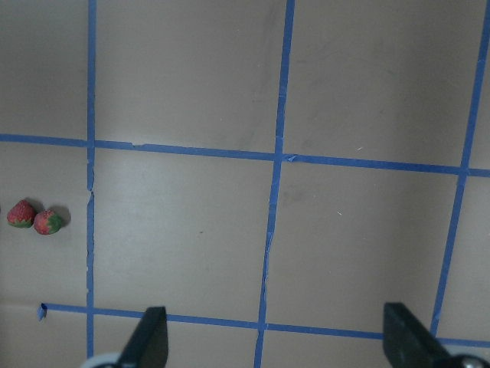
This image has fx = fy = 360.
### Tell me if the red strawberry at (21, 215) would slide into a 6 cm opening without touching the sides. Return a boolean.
True

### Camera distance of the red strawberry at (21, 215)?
45.6 cm

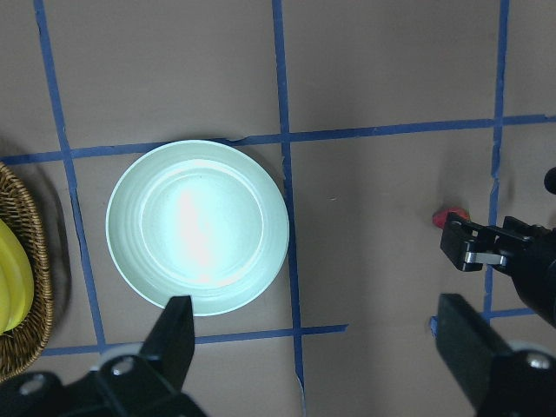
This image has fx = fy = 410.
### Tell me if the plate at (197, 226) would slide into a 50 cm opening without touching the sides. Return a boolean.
True

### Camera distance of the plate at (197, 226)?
45.8 cm

